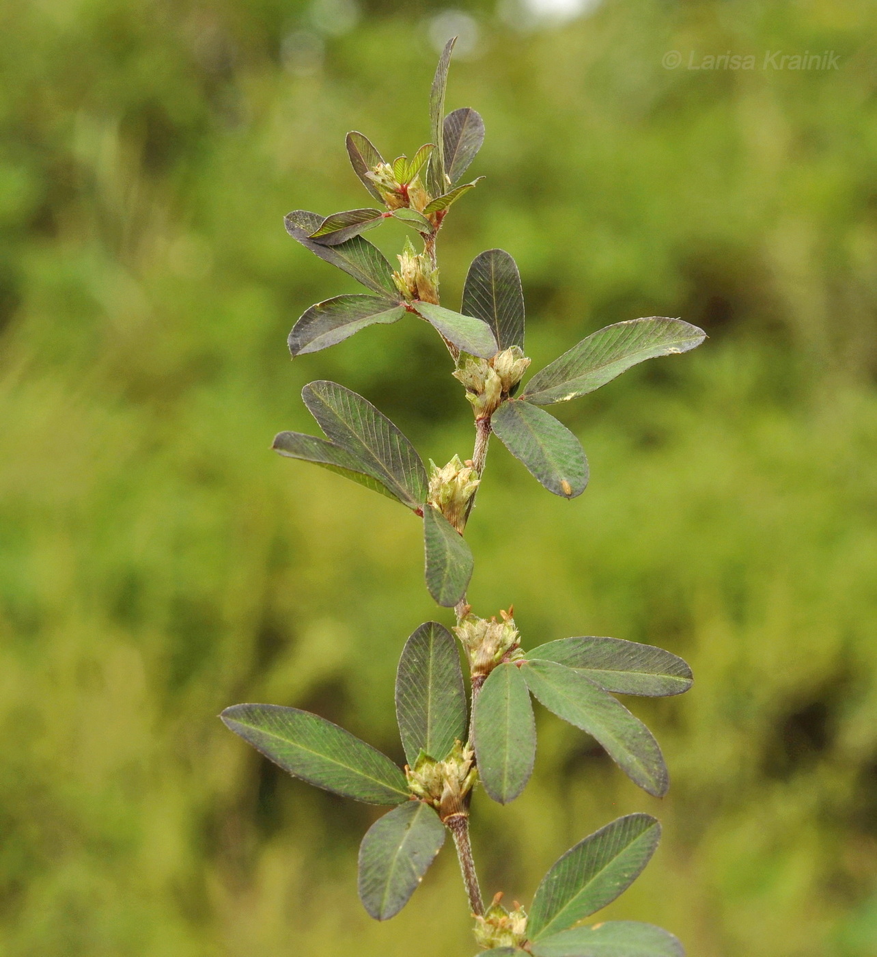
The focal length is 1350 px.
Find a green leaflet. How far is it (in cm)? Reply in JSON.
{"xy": [317, 752], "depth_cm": 9.5}
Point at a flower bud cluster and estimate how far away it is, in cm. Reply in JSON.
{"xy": [492, 379], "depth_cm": 9.9}
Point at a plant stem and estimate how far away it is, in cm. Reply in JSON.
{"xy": [467, 861], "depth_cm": 9.3}
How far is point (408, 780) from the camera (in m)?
0.096
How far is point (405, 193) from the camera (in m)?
0.103
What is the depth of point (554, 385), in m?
0.100
